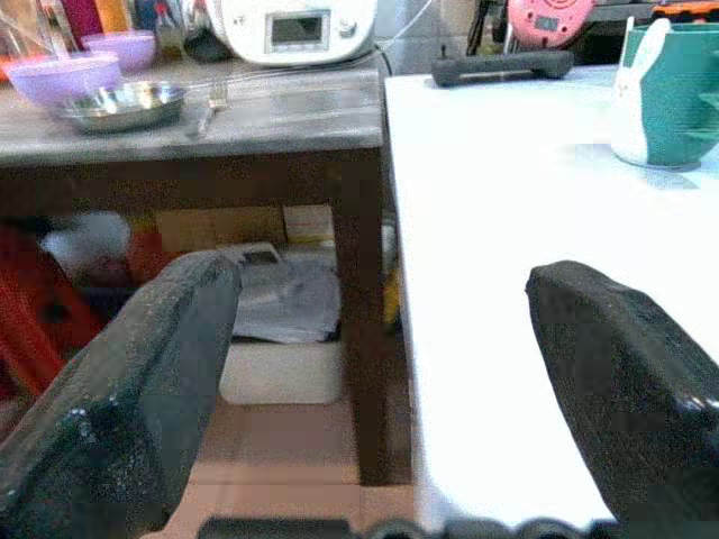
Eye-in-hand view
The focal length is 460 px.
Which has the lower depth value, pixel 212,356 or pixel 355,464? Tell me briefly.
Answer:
It's pixel 212,356.
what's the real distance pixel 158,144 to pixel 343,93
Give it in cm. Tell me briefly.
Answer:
Close to 25.5 cm.
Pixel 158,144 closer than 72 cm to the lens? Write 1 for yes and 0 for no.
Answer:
1
